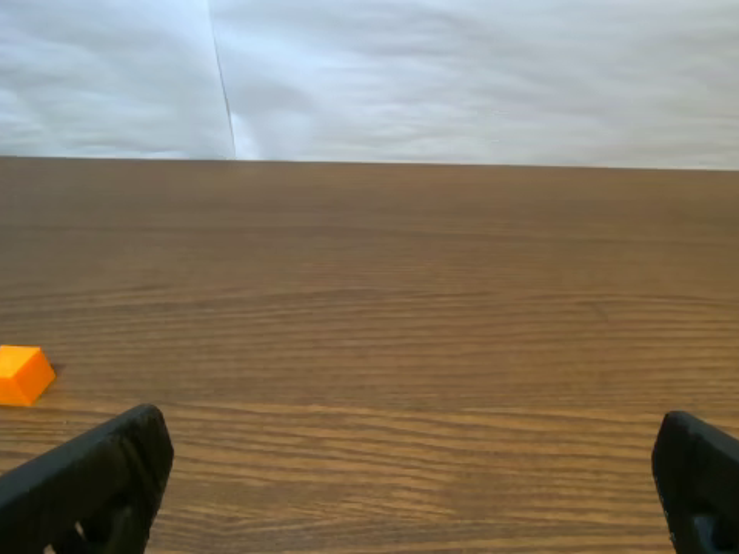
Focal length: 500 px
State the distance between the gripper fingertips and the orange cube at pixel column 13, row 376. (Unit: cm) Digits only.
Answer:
31.3
